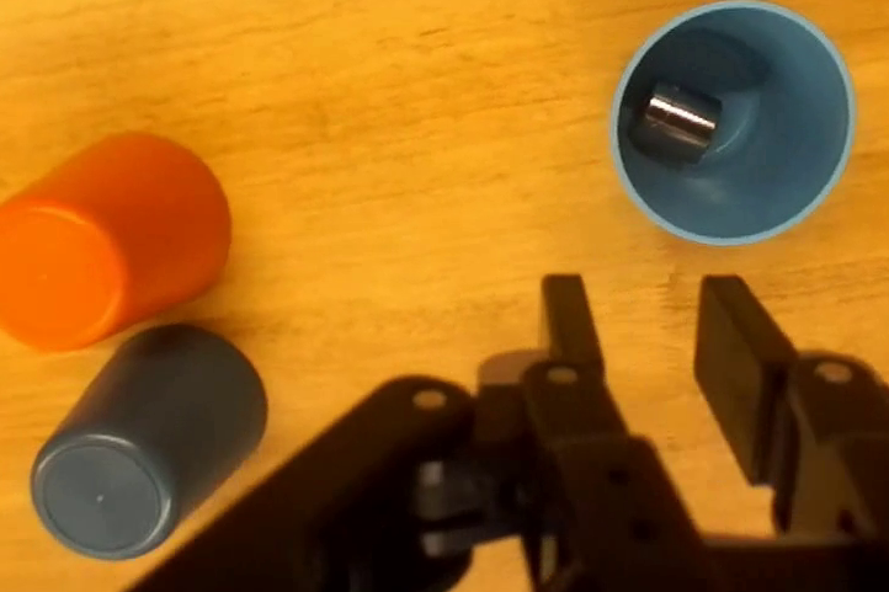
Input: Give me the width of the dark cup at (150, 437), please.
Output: 62 mm
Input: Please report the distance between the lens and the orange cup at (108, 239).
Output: 308 mm
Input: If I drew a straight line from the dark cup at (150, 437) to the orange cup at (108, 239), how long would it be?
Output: 73 mm
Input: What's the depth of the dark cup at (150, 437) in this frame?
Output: 324 mm
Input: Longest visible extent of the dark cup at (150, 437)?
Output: 105 mm
